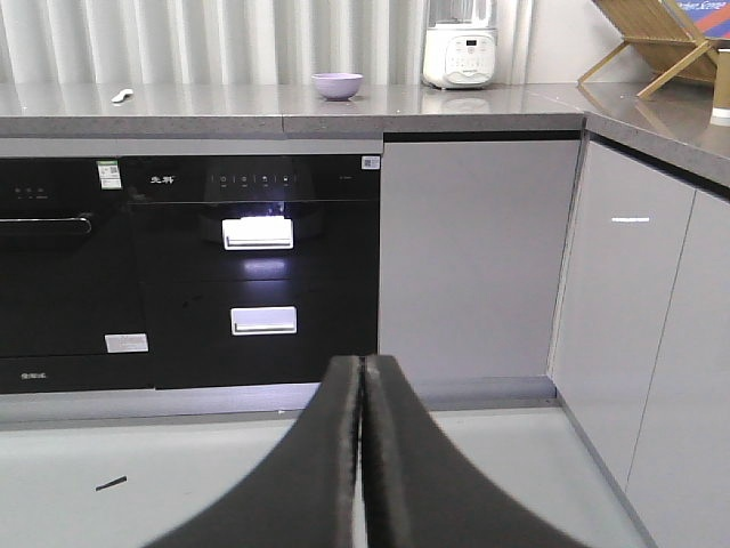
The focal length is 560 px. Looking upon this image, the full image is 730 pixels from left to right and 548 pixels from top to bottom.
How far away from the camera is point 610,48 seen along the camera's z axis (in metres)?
1.826

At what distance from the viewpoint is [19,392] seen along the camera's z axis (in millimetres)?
1476

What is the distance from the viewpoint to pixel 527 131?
50.83 inches

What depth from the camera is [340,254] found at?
1.371 metres

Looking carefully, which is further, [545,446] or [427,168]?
[545,446]

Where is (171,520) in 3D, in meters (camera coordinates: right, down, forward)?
(-0.415, 0.571, 1.242)

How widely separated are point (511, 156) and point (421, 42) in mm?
672

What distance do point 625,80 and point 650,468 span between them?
1283 mm

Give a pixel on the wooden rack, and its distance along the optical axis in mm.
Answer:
(650, 39), 1579 mm

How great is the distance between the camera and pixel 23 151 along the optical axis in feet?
4.001

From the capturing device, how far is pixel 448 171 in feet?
4.277

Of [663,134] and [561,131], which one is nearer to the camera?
[663,134]

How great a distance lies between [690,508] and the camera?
38.02 inches

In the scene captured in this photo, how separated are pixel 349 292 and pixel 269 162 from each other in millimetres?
378

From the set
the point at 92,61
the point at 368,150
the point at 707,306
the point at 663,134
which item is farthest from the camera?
the point at 92,61

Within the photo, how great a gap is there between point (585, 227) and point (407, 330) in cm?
49.8

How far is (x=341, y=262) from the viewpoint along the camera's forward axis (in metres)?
1.379

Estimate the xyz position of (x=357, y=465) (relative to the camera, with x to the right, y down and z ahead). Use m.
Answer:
(-0.001, 0.034, 0.092)
